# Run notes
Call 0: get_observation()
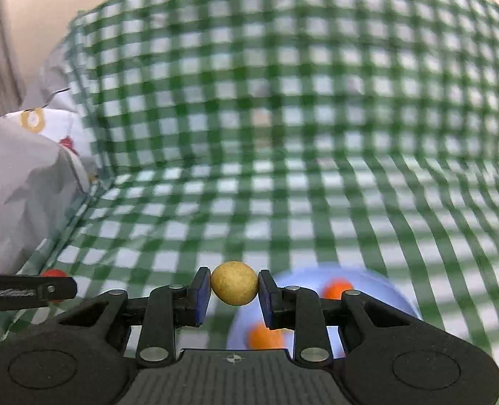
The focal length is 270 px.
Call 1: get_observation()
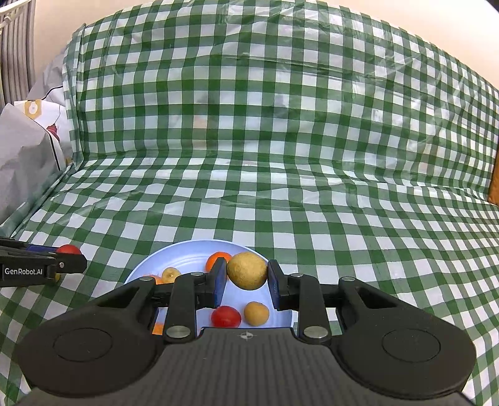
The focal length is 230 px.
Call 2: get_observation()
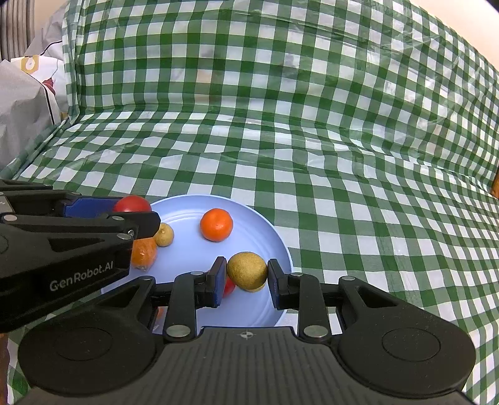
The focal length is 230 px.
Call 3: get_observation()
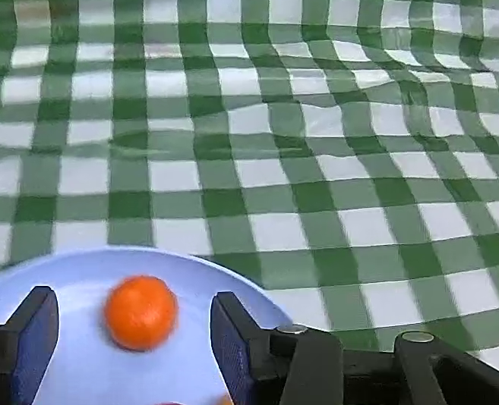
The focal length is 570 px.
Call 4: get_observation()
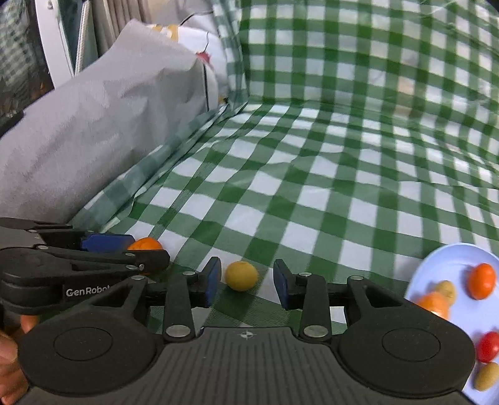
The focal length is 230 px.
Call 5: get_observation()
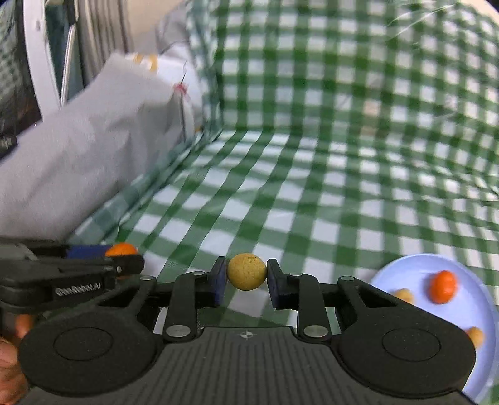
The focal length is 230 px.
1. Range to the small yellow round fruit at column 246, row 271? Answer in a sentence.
I'd estimate 5.2 inches.
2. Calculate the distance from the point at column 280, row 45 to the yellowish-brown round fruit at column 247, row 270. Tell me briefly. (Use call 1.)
Roughly 19.8 inches.
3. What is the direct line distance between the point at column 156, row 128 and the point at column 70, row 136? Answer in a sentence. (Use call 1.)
It's about 9.6 inches.
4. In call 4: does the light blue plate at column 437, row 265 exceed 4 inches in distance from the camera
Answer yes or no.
yes
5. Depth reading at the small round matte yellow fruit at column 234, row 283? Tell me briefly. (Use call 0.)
5.2 inches, roughly.
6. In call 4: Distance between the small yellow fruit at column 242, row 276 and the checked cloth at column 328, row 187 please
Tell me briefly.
Around 6.1 inches, point to point.
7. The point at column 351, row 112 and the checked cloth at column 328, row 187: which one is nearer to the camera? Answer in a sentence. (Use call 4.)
The checked cloth at column 328, row 187 sits closer.
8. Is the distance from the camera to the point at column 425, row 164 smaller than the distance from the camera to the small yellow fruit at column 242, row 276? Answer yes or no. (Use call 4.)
no
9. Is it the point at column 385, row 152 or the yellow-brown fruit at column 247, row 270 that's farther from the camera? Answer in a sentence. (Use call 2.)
That's the point at column 385, row 152.
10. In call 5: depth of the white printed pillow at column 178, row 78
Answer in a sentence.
I'd estimate 17.0 inches.
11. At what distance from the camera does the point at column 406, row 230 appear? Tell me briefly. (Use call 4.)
Close to 8.6 inches.
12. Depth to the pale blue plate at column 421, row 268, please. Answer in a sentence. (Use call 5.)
It's roughly 8.2 inches from the lens.
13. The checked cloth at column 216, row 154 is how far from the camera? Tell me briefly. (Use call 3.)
Approximately 16.0 inches.
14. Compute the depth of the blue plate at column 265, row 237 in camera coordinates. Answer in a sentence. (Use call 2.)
I'd say 10.5 inches.
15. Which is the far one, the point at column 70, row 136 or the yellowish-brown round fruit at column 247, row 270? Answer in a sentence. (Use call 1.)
The point at column 70, row 136, it's more distant.
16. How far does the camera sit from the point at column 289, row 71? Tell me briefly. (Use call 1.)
About 17.9 inches.
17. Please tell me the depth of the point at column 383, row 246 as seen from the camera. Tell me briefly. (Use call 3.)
About 14.3 inches.
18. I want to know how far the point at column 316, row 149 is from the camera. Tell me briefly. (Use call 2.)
Depth: 16.8 inches.
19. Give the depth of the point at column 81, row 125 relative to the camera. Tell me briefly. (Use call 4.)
8.3 inches or so.
